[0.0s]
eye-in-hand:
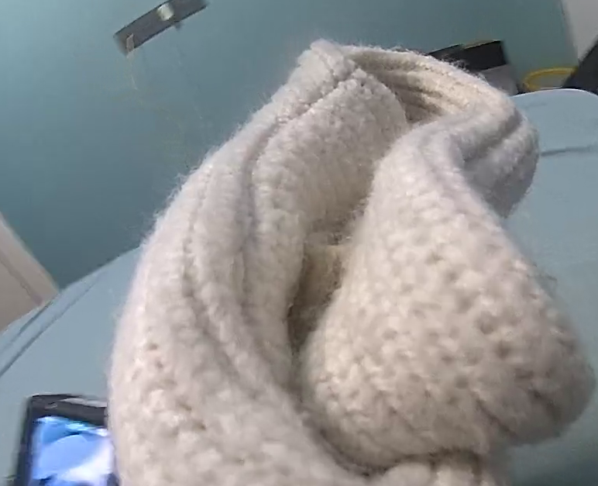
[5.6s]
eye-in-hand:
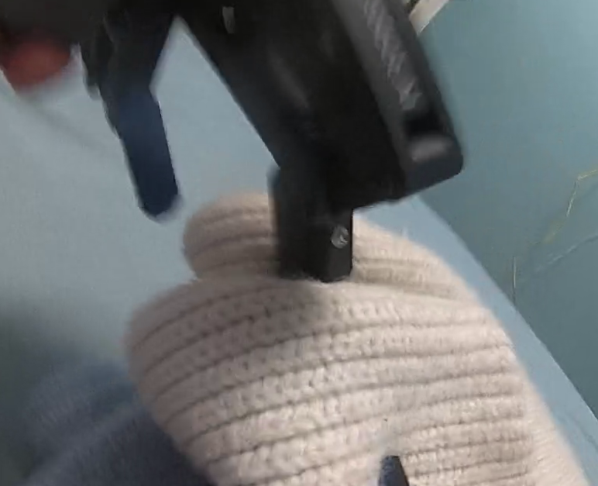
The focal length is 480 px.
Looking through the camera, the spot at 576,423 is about sixty-five centimetres away.
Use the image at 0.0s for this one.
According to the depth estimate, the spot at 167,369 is six centimetres from the camera.
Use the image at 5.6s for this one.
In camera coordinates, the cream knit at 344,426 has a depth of ten centimetres.
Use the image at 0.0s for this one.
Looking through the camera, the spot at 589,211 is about forty-four centimetres away.
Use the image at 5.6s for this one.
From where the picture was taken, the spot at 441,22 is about one hundred seventy centimetres away.
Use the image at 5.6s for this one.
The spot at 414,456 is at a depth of eleven centimetres.
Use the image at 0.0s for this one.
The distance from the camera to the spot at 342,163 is nine centimetres.
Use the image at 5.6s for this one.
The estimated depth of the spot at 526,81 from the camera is one hundred fifty-two centimetres.
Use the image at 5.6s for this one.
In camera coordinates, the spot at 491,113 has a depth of one hundred sixty-one centimetres.
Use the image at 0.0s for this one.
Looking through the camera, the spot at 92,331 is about sixty-six centimetres away.
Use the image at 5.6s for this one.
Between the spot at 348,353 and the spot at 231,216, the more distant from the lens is the spot at 231,216.
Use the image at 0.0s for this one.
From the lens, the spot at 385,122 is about ten centimetres away.
